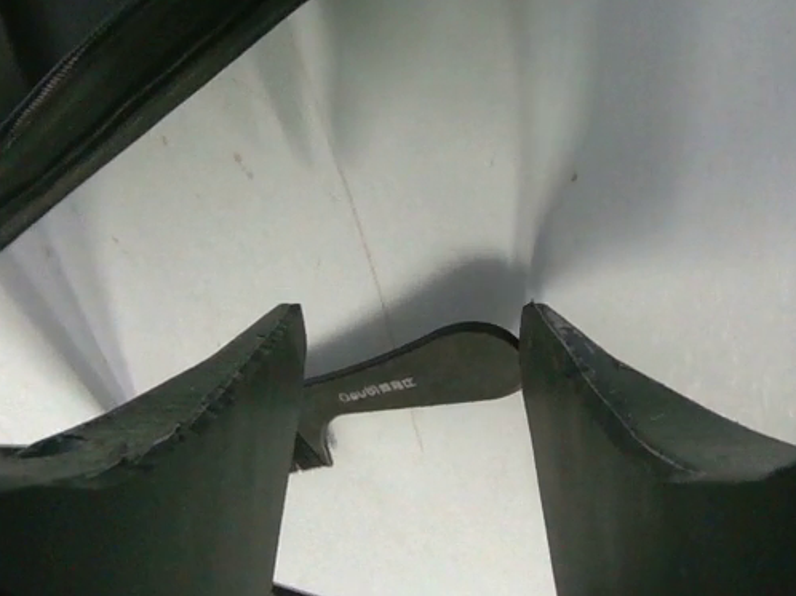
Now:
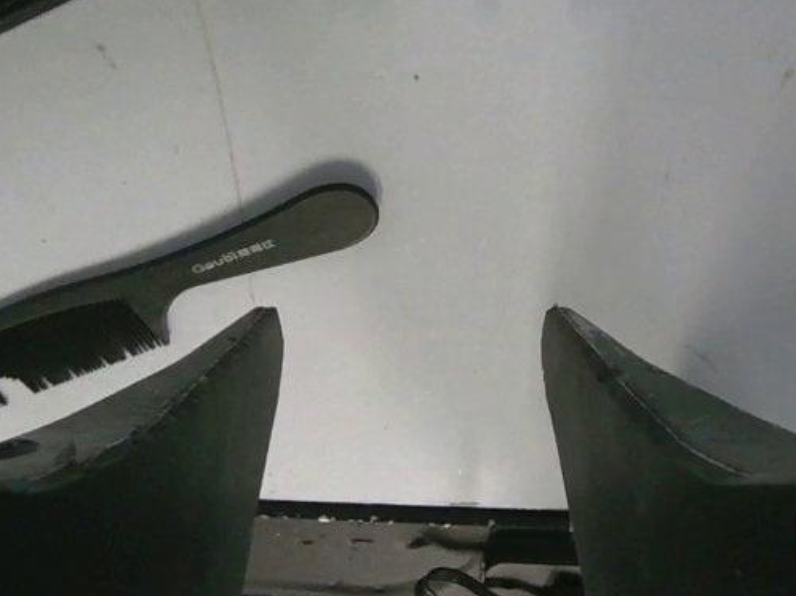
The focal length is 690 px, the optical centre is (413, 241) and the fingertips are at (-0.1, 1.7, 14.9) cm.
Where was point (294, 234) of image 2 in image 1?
[433, 375]
